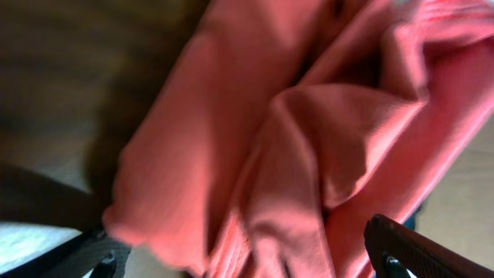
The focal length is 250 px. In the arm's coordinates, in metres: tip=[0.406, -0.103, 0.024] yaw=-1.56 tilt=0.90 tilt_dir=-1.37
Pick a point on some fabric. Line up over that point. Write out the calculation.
Fabric: pixel (321, 109)
Spot straight below the gripper: (238, 224)
Gap right in the image ≈ 0.026 m
Gap up in the image ≈ 0.044 m
Image right, in the arm's axes = (cos(yaw), sin(yaw)) = (cos(-1.56), sin(-1.56)) = (0.011, -1.000)
Image up, in the arm's axes = (-sin(yaw), cos(yaw)) = (1.000, 0.011)
Move = gap right × image right + gap up × image up = 0.026 × (0.011, -1.000) + 0.044 × (1.000, 0.011) = (0.044, -0.026) m
Target = tip + move = (0.406, -0.103) + (0.044, -0.026) = (0.450, -0.129) m
Distance to move = √(0.044² + (-0.026)²) = 0.051 m
Already lined up (within 0.02 m)? 0.051 ≥ 0.02, so no
